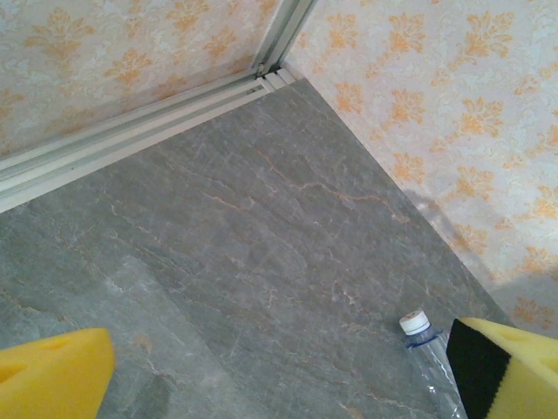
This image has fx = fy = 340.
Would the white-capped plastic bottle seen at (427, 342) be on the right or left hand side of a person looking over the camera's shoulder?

Right.

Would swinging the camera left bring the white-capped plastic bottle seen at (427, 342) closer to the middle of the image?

No.

